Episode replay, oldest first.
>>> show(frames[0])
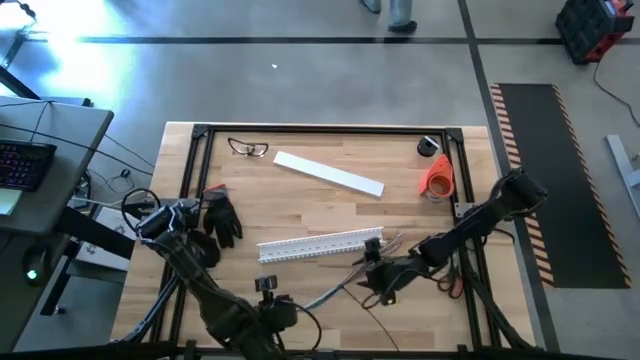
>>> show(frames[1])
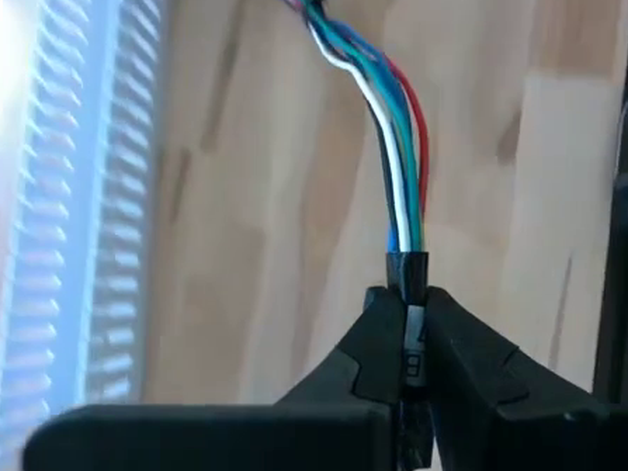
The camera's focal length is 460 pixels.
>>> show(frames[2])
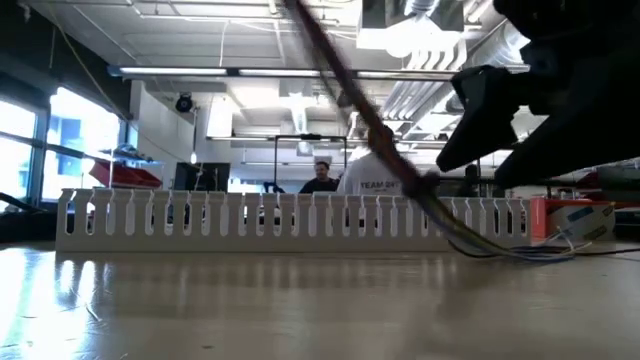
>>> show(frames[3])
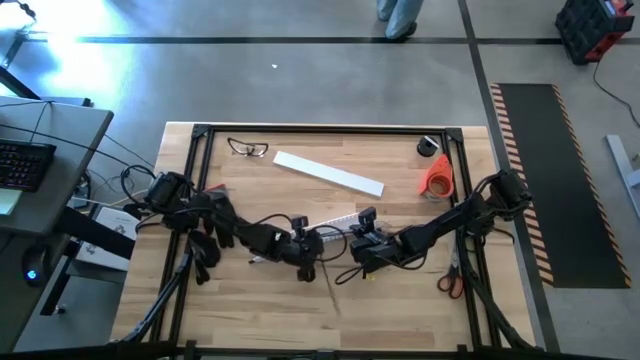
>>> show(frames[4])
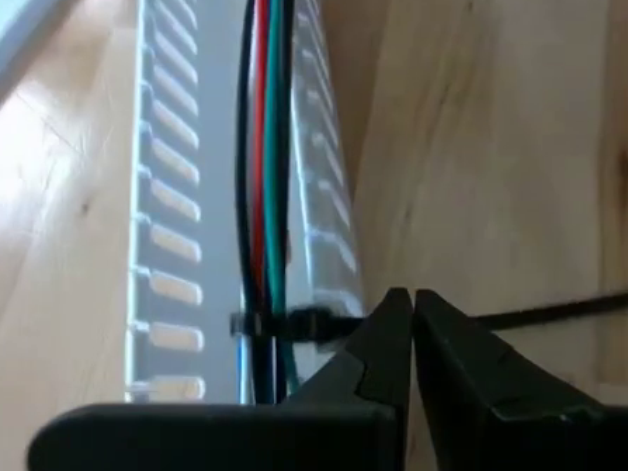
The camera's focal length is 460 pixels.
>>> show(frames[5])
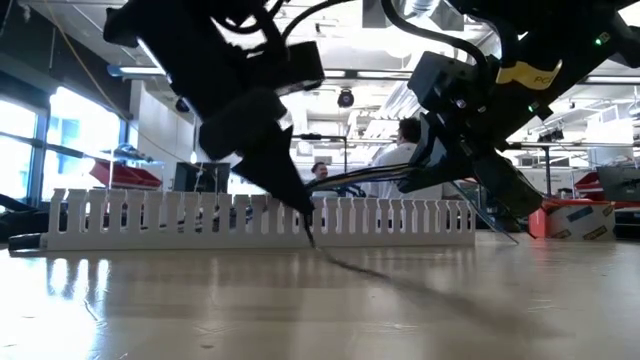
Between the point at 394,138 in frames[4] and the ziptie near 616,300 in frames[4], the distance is 8.7cm.
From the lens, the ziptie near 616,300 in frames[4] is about 12.0cm away.
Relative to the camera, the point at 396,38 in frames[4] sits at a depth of 17.1cm.
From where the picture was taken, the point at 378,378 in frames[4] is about 6.3cm away.
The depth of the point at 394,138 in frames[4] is 15.8cm.
